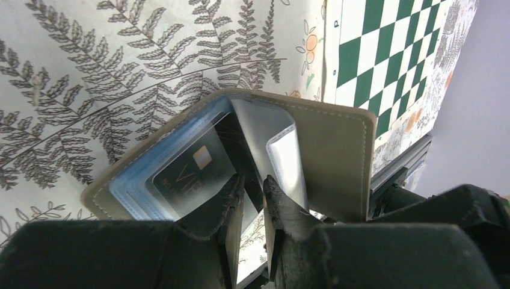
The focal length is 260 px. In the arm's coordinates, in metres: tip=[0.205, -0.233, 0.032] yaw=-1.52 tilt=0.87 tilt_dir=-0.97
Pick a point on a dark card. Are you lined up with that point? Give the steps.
Dark card: pixel (192, 174)
Spot straight below the gripper: (234, 169)
Error right in the image ~ -0.028 m
Error up in the image ~ 0.008 m
Image right, in the arm's axes = (cos(yaw), sin(yaw)) = (cos(-1.52), sin(-1.52)) = (0.051, -0.999)
Image up, in the arm's axes = (-sin(yaw), cos(yaw)) = (0.999, 0.051)
Move = error right * image right + error up * image up = -0.028 * (0.051, -0.999) + 0.008 * (0.999, 0.051) = (0.007, 0.028) m
New position = tip + move = (0.205, -0.233) + (0.007, 0.028) = (0.212, -0.205) m
Distance to move = sqrt(0.007**2 + 0.028**2) = 0.029 m
Lined up (within 0.02 m)? 0.029 >= 0.02, so no
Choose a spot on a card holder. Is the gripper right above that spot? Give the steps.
Card holder: pixel (337, 156)
Spot straight below the gripper: (234, 169)
Error right in the image ~ 0.025 m
Error up in the image ~ 0.020 m
Image right, in the arm's axes = (cos(yaw), sin(yaw)) = (cos(-1.52), sin(-1.52)) = (0.051, -0.999)
Image up, in the arm's axes = (-sin(yaw), cos(yaw)) = (0.999, 0.051)
Move = error right * image right + error up * image up = 0.025 * (0.051, -0.999) + 0.020 * (0.999, 0.051) = (0.021, -0.024) m
New position = tip + move = (0.205, -0.233) + (0.021, -0.024) = (0.226, -0.257) m
Distance to move = sqrt(0.021**2 + (-0.024)**2) = 0.032 m
Lined up (within 0.02 m)? 0.032 >= 0.02, so no
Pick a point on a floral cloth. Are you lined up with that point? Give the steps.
Floral cloth: pixel (90, 72)
Spot straight below the gripper: (234, 169)
Error right in the image ~ -0.062 m
Error up in the image ~ 0.066 m
Image right, in the arm's axes = (cos(yaw), sin(yaw)) = (cos(-1.52), sin(-1.52)) = (0.051, -0.999)
Image up, in the arm's axes = (-sin(yaw), cos(yaw)) = (0.999, 0.051)
Move = error right * image right + error up * image up = -0.062 * (0.051, -0.999) + 0.066 * (0.999, 0.051) = (0.063, 0.065) m
New position = tip + move = (0.205, -0.233) + (0.063, 0.065) = (0.268, -0.168) m
Distance to move = sqrt(0.063**2 + 0.065**2) = 0.091 m
Lined up (within 0.02 m)? 0.091 >= 0.02, so no
